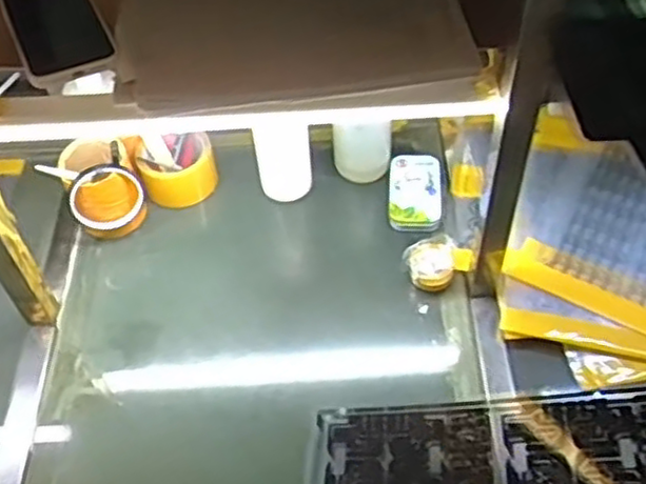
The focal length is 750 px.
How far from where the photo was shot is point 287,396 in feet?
2.75

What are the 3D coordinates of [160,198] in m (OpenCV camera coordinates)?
(-0.218, -0.059, 1.010)

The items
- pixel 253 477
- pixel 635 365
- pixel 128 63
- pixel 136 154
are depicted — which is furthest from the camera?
pixel 136 154

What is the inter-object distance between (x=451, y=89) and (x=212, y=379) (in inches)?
34.35

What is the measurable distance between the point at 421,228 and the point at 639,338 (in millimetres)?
291

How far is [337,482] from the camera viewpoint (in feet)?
2.46

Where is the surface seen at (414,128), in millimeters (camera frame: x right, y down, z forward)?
(131, -162, 1071)

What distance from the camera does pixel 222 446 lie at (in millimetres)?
773

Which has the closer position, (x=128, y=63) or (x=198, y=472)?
(x=128, y=63)

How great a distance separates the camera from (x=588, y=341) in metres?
0.89

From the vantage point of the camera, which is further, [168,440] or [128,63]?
[168,440]

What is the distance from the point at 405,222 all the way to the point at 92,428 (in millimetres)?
451

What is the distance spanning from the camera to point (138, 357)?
888 mm

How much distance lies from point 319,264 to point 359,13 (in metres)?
0.46

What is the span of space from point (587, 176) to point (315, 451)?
22.64 inches

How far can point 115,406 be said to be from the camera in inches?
32.22

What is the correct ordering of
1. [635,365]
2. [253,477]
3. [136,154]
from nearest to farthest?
1. [253,477]
2. [635,365]
3. [136,154]

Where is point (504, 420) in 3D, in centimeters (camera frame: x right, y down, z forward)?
(17.6, 17.4, 73.4)

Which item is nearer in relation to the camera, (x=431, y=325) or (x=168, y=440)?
(x=168, y=440)

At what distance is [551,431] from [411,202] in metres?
0.37

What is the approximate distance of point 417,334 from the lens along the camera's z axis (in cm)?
92.6

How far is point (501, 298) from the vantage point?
2.965 feet

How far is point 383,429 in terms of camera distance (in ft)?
2.52
